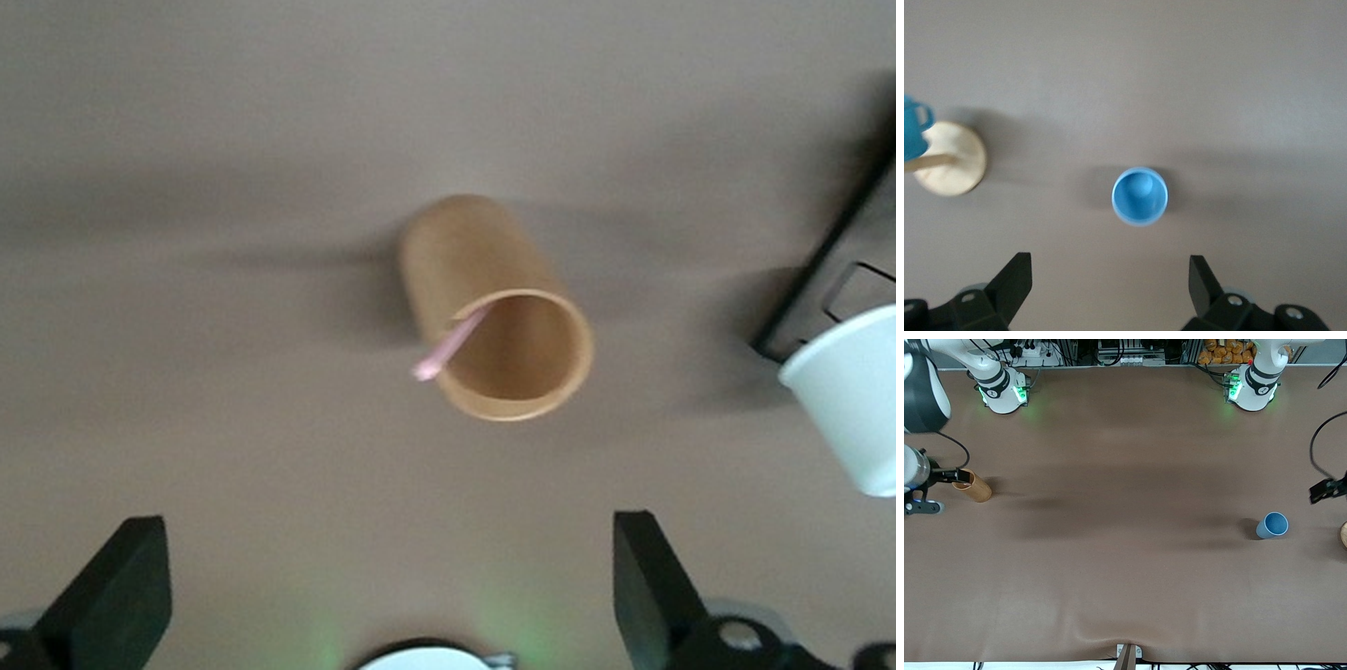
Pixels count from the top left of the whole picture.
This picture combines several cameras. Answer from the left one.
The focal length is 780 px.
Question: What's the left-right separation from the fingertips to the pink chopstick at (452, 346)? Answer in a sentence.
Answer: The arm's lateral step to align the jaws with the pink chopstick at (452, 346) is 1.7 cm right.

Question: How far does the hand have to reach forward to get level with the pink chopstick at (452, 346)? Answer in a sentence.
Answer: The fingertips would draw level with the pink chopstick at (452, 346) after a forward move of 20.5 cm.

